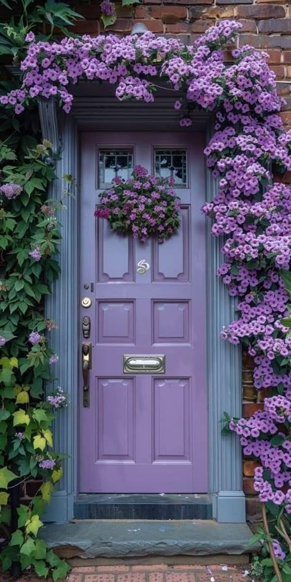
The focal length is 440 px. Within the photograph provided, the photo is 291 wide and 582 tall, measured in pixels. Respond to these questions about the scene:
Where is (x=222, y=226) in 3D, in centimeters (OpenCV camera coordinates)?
(42, -35, 239)

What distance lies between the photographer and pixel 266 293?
2418mm

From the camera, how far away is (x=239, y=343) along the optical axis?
2508 mm

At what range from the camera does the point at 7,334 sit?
2.23 m

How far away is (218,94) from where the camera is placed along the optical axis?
2322 mm

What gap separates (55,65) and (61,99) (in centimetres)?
19

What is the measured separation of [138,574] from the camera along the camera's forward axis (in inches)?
88.4

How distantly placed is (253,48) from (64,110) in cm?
112

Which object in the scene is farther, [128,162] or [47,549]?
[128,162]

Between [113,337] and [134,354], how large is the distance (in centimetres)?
16

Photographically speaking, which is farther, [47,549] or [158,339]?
[158,339]

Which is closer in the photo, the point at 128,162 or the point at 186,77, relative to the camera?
the point at 186,77

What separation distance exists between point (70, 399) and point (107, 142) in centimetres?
156

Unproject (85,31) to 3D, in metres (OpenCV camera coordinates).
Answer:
(-0.34, -1.49, 2.54)

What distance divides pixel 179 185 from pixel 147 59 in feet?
2.39

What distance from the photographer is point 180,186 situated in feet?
8.95

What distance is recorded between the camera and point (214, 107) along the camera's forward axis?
2469 millimetres

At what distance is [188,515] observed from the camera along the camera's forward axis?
8.28 feet

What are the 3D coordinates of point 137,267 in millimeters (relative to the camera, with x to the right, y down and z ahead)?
(-50, -140, 2688)

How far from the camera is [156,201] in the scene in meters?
2.59

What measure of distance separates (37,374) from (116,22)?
2.03m
